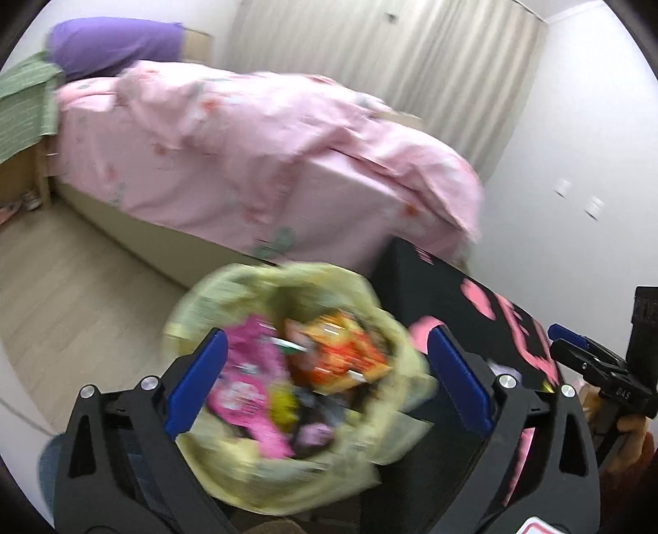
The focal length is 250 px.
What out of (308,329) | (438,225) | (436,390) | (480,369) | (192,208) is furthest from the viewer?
(192,208)

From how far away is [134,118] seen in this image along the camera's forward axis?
443 mm

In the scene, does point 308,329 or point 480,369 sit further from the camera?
point 308,329

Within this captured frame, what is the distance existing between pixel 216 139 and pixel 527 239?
1.541 m

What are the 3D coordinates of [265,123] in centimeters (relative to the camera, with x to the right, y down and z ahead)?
(-10.5, -23.9, 38.0)

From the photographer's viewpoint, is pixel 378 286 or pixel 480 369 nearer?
pixel 480 369

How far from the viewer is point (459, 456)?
6.01 inches

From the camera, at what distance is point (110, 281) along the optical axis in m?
0.648

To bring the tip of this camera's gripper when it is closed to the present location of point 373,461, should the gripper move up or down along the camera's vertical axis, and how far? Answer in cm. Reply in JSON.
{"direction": "down", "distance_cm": 12.1}

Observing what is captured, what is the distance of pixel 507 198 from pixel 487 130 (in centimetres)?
72.9

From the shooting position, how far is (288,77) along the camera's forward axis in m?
0.467

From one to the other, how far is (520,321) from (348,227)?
44.6cm

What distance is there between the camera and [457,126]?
171.9 cm

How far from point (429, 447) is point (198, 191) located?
2.065ft

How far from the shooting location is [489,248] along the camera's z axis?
1.508 metres

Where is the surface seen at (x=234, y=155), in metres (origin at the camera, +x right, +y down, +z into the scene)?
(-0.156, -0.181, 0.384)

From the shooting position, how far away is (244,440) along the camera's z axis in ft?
0.466

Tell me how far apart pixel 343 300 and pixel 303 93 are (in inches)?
16.79

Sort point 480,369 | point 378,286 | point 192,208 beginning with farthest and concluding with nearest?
point 192,208
point 378,286
point 480,369

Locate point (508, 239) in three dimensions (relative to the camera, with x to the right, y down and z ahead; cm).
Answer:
(117.0, -14.5, 131.5)

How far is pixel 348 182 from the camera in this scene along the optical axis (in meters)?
0.456

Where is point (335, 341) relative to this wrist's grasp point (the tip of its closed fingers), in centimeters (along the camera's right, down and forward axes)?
(1.0, 4.6, 11.9)

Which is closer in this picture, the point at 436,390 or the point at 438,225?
the point at 436,390

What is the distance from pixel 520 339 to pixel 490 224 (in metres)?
1.527

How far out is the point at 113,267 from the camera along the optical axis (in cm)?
69.2

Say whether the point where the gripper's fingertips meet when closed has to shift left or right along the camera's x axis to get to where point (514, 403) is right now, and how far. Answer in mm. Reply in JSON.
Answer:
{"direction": "right", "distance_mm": 58}

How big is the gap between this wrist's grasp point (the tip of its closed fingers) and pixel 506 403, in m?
0.096
